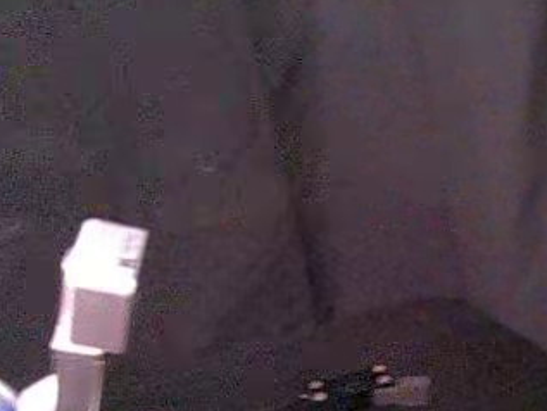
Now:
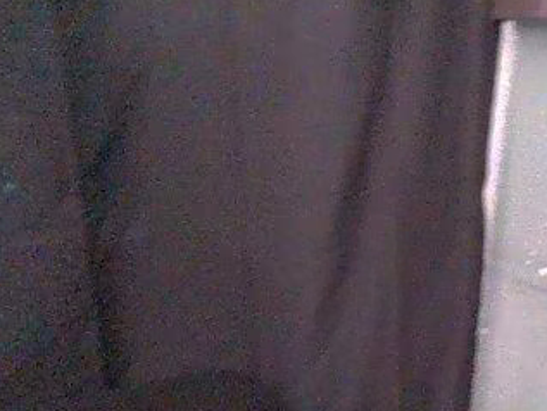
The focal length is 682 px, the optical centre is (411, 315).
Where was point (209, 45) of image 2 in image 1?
out of view
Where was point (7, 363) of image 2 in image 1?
[228, 303]
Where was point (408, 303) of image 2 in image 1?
out of view
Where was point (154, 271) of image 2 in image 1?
[349, 199]
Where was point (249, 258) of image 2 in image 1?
[440, 173]
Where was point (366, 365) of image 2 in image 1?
out of view
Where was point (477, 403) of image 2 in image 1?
out of view
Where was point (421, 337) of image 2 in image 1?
out of view
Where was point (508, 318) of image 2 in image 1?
out of view
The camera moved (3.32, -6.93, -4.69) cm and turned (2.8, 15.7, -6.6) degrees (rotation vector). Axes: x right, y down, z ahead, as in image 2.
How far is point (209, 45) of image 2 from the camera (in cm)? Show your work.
Match in image 1: out of view, so can't triangulate
Estimated depth ~ 76.3 cm
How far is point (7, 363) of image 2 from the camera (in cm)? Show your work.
Match in image 1: (228, 303)
Lens distortion: small
With the camera's turn undone = (228, 303) rotated by (-2.8, -15.7, 6.6) degrees = (7, 302)
Disparity in y = 302 - 363 = -61 px
Pixels from centre = 302 - 315 = -13 px
Depth = (focal length * move down - pixels from centre * move ahead) / disparity = (682 * (-6.93) - (-13) * (-4.69)) / (-61) = (-4726.26 - 60.97) / (-61) = -4787.23 / (-61) = 78.5 cm
